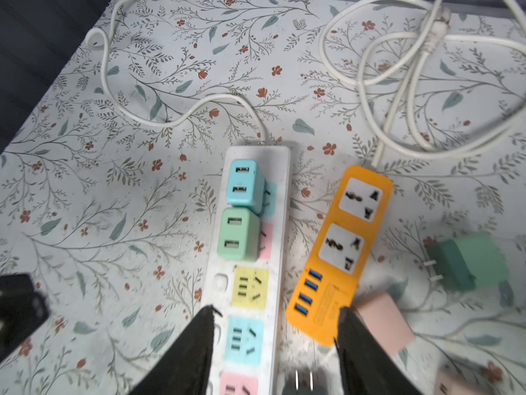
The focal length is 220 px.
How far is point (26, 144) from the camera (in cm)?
36.5
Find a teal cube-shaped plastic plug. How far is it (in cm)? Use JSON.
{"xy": [240, 225], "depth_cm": 18.7}
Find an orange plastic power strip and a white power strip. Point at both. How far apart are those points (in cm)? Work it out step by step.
Orange plastic power strip: pixel (341, 250), depth ≈ 21.1 cm
White power strip: pixel (242, 373), depth ≈ 19.4 cm
Offset in the image plane ≈ 13.3 cm
Depth offset = 21.1 - 19.4 = 1.7 cm
Straight-line distance = √(offset in the image plane² + depth offset²) = √(13.3² + 1.7²) = 13.4 cm
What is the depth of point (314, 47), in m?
0.329
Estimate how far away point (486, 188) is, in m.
0.235
